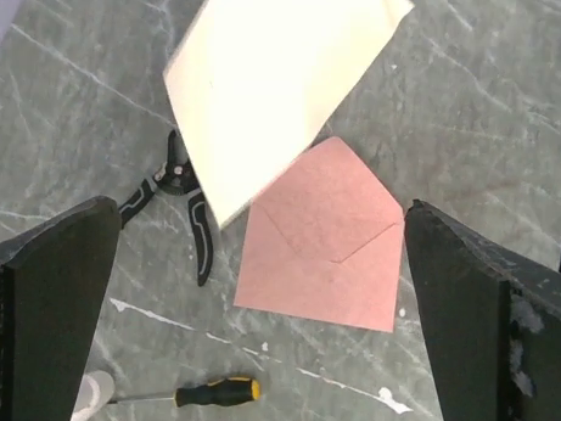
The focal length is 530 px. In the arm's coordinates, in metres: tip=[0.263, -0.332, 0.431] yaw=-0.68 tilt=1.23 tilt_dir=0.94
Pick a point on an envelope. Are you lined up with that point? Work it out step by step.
Envelope: at (323, 246)
Going straight down, the gripper lands at: (330, 297)
Offset right in the image ≈ -0.006 m
Offset up in the image ≈ 0.052 m
Image right, in the arm's axes = (cos(yaw), sin(yaw)) = (cos(-0.68), sin(-0.68)) = (0.778, -0.629)
Image up, in the arm's axes = (-sin(yaw), cos(yaw)) = (0.629, 0.778)
Move = offset right × image right + offset up × image up = -0.006 × (0.778, -0.629) + 0.052 × (0.629, 0.778) = (0.028, 0.044) m
Target = tip + move = (0.263, -0.332) + (0.028, 0.044) = (0.291, -0.288) m
Length of the move = √(0.028² + 0.044²) = 0.052 m
Lined up (within 0.02 m)? 0.052 ≥ 0.02, so no
